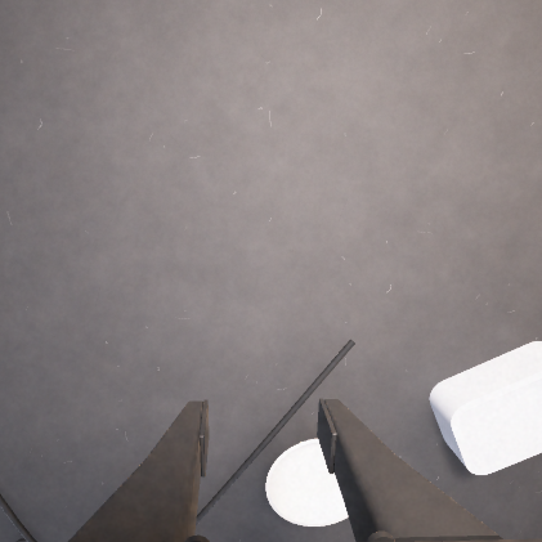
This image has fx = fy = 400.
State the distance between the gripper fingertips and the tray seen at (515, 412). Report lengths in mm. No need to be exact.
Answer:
about 317 mm
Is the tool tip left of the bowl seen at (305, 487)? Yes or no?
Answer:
yes
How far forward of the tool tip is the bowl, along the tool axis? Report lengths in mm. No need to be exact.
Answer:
about 170 mm
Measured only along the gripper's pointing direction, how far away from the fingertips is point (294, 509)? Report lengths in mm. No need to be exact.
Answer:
about 162 mm
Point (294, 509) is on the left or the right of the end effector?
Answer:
right
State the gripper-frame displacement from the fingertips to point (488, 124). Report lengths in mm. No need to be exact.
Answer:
right by 168 mm; up by 110 mm; forward by 179 mm
